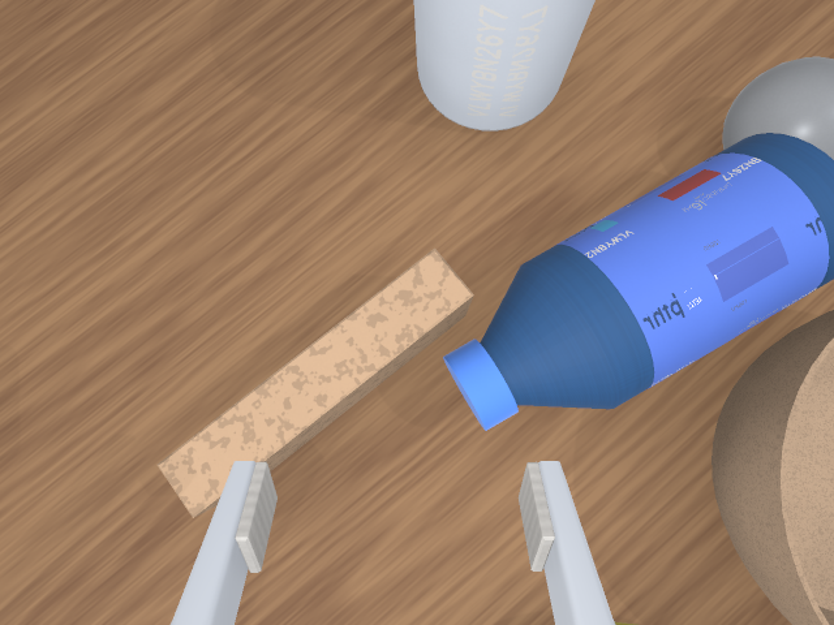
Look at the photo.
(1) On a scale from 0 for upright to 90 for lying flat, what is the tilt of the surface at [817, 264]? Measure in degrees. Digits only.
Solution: 48
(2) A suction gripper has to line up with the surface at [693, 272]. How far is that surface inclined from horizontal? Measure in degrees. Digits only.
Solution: 5
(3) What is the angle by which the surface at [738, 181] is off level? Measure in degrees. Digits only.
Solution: 31
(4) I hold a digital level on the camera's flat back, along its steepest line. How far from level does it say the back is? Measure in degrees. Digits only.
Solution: 9
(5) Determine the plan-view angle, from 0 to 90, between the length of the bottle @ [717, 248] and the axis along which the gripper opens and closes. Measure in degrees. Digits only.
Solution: 30
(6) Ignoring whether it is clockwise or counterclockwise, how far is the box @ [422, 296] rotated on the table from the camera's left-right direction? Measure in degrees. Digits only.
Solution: 38
